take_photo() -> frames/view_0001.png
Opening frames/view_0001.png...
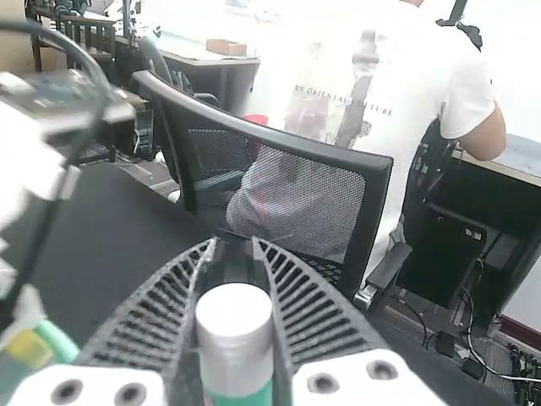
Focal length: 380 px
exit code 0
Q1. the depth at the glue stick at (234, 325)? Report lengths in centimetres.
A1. 10.1

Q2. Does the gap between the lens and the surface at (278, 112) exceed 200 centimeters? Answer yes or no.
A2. no

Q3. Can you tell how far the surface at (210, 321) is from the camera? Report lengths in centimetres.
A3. 10.2

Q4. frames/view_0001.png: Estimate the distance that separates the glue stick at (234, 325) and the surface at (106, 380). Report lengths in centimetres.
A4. 3.6

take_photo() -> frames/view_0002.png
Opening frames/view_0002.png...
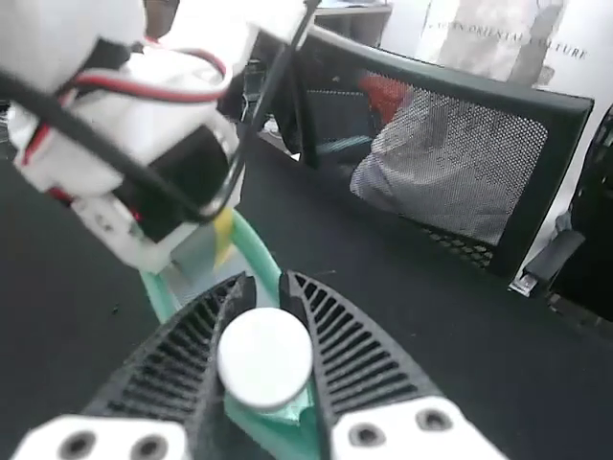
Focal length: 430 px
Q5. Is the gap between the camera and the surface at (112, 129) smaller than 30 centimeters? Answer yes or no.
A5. yes

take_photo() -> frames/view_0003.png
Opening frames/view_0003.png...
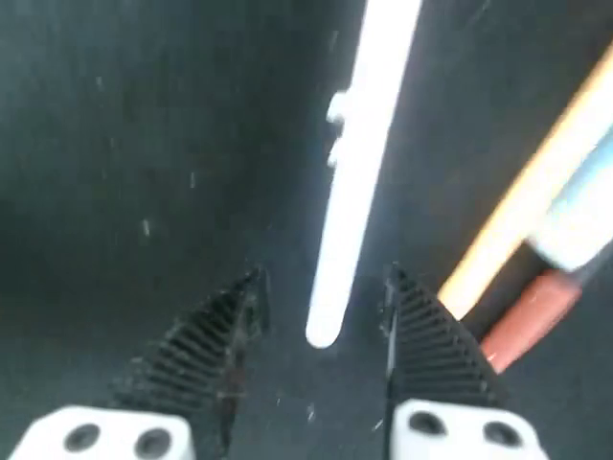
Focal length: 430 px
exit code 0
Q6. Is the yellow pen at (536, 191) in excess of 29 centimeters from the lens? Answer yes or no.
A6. no

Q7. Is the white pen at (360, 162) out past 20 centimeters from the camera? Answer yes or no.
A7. no

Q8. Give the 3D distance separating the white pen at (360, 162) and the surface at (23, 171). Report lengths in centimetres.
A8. 10.6

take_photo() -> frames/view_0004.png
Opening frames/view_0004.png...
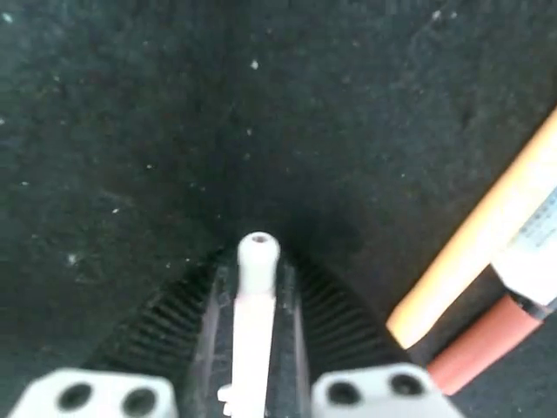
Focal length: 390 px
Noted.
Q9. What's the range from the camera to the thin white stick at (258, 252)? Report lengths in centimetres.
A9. 11.6

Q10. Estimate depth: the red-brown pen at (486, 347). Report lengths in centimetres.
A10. 13.1

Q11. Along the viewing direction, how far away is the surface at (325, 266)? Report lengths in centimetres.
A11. 11.9

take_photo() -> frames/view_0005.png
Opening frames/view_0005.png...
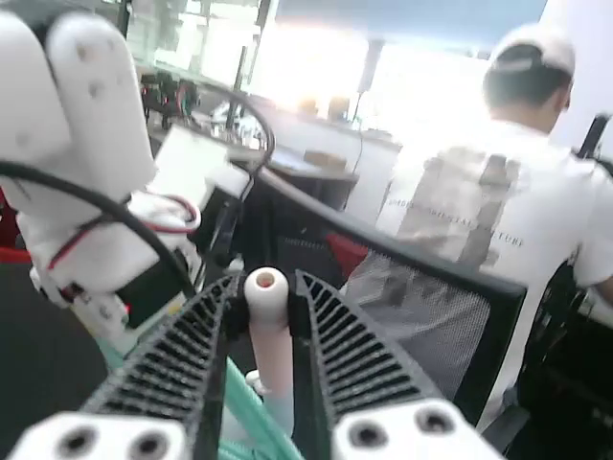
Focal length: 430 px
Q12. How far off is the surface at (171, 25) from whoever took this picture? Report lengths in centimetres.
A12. 287.5

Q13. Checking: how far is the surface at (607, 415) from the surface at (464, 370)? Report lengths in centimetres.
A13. 99.2

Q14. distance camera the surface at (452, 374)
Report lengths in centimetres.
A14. 60.6

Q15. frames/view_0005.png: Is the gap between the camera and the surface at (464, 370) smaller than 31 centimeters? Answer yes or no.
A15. no

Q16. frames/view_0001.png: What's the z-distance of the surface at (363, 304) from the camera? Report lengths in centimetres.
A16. 67.6

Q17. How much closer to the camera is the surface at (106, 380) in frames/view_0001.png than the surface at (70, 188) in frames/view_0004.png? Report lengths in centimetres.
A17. 3.6

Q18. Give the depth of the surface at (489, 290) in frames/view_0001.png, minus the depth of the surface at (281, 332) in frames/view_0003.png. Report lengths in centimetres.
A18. 131.5

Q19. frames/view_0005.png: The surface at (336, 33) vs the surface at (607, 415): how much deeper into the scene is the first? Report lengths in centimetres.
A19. 166.2

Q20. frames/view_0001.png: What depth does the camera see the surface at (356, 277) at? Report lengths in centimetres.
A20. 65.5

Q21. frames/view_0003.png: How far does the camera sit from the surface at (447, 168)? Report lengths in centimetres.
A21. 13.7

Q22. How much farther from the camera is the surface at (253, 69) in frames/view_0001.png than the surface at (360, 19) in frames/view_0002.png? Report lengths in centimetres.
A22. 39.2

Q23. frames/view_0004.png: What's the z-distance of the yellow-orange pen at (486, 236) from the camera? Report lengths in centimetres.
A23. 11.0

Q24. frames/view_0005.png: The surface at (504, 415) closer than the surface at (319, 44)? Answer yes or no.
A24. yes

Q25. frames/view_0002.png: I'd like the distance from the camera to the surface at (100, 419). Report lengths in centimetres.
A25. 7.7

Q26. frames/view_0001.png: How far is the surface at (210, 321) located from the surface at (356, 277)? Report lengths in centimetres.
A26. 58.7

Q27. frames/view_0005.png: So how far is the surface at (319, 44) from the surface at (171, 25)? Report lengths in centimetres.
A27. 98.2

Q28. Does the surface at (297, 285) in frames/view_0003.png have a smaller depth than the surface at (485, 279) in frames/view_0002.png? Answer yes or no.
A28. yes

